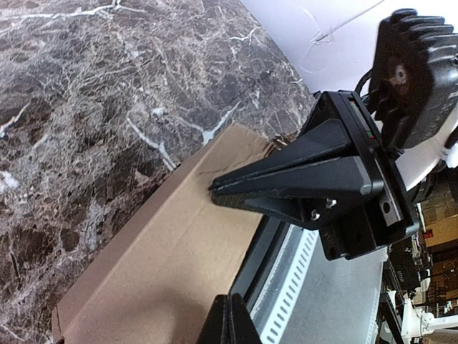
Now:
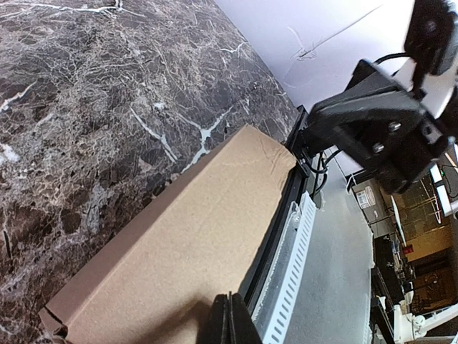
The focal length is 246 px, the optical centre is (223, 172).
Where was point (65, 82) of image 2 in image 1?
[59, 98]
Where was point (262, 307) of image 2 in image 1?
[259, 311]
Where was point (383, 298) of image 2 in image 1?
[393, 292]
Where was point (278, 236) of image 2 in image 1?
[282, 237]
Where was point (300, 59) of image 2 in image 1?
[317, 43]
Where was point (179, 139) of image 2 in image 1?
[179, 145]
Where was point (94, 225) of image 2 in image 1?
[92, 242]
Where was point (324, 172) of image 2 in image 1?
hidden
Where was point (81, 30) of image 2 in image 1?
[75, 38]
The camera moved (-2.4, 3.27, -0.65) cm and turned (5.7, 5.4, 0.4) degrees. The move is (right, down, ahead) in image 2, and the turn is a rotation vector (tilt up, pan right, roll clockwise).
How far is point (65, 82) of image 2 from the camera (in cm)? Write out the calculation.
In image 1: (59, 98)
Lens distortion: too large to triangulate
Depth by eye ≈ 17.7 cm
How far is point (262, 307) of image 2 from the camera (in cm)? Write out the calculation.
In image 1: (259, 311)
Lens distortion: too large to triangulate
Depth by eye ≈ 24.0 cm
